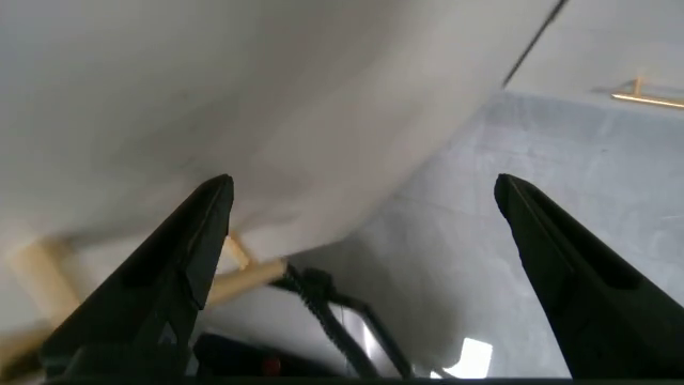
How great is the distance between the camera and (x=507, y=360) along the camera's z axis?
2.181 ft

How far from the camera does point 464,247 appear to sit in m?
0.70

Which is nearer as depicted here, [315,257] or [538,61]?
[538,61]

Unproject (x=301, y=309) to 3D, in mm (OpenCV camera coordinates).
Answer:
(-58, 175, 520)

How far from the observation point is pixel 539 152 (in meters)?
0.69

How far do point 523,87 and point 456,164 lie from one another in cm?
19.0

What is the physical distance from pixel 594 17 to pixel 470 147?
0.34 m

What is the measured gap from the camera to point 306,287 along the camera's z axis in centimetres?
53.4

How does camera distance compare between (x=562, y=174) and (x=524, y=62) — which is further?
(x=562, y=174)

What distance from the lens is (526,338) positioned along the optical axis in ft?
2.17

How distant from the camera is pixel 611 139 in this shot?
676 millimetres

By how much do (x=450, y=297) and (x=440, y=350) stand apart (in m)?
0.11

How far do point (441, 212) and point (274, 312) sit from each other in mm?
388

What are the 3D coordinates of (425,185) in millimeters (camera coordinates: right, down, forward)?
(176, -14, 729)

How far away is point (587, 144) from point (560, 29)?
1.155ft

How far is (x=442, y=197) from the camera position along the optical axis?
2.357ft

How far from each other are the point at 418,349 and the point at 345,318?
10.75 inches

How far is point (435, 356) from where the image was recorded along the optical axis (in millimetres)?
695

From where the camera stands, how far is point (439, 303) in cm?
70.0

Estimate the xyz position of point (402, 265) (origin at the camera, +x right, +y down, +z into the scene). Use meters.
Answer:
(0.127, 0.152, 0.723)

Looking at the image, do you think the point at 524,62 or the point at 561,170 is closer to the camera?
the point at 524,62
